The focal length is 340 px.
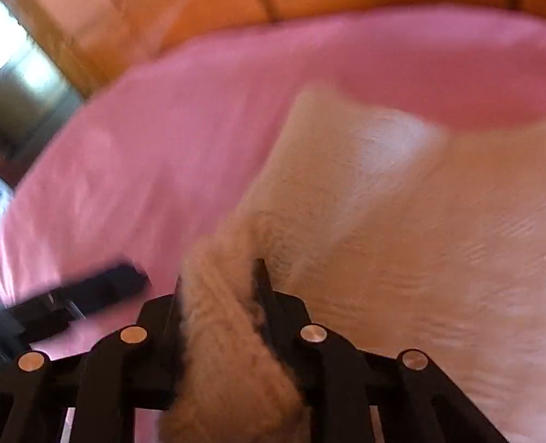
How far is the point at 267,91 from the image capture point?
383 mm

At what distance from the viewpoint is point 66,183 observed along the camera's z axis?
0.495 metres

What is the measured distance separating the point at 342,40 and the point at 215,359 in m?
0.393

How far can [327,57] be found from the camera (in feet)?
1.194

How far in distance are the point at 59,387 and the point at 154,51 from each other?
79.7 centimetres

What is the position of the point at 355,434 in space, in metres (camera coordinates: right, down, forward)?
(0.017, 0.041, 0.054)

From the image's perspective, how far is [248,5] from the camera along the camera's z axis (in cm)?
47.3

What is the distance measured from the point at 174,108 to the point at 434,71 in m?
0.354

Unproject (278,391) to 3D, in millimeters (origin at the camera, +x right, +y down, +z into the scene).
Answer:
(3, 43, 77)

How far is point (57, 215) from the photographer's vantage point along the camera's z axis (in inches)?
17.85

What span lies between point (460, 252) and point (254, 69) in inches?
13.57

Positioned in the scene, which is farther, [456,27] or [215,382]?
[456,27]

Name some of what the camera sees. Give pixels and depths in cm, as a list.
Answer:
- pink bedspread (163, 129): 44.7 cm
- sweater (463, 238): 20.3 cm

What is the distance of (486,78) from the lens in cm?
26.0

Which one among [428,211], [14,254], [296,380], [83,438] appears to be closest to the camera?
[83,438]

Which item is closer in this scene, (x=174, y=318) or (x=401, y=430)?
(x=401, y=430)

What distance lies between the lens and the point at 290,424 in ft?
0.248

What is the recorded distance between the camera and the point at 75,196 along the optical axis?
46.8cm
